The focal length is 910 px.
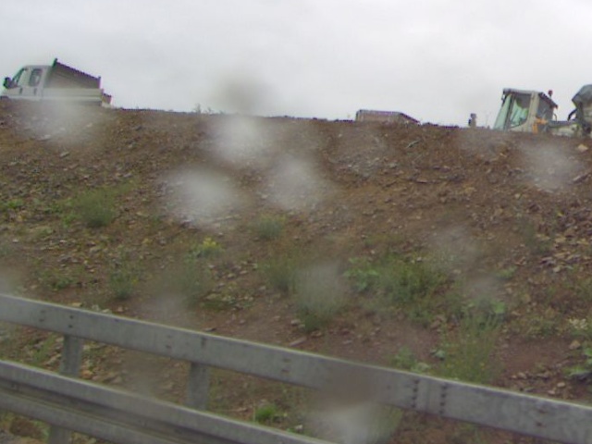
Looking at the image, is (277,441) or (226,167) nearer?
(277,441)

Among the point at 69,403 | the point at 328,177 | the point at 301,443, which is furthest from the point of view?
the point at 328,177

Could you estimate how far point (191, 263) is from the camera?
1358 centimetres

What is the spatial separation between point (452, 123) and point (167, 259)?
650 centimetres

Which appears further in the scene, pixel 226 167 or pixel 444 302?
pixel 226 167

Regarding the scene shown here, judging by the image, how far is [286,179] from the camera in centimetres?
1789

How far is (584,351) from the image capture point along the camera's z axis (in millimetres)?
9564

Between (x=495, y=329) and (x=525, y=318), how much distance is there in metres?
1.11

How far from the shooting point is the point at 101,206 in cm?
1776

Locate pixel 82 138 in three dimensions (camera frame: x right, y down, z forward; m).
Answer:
(-4.73, -1.80, 23.46)

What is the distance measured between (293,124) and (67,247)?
600 cm

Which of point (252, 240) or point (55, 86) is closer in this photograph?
point (252, 240)

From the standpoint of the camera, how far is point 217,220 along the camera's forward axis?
55.5 feet

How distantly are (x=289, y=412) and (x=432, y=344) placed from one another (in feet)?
6.29

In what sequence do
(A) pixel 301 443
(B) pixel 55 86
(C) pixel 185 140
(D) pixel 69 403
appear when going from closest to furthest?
(D) pixel 69 403, (A) pixel 301 443, (C) pixel 185 140, (B) pixel 55 86

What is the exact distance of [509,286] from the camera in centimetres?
1166

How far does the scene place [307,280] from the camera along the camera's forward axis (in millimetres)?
13052

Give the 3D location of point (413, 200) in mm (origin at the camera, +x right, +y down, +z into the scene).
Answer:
(1946, -377, 15468)

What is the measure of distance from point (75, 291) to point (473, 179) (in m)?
6.43

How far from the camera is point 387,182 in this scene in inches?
652

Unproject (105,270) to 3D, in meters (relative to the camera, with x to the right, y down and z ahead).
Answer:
(-2.89, 0.78, 15.73)

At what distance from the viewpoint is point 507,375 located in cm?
943

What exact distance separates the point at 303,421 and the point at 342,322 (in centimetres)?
271
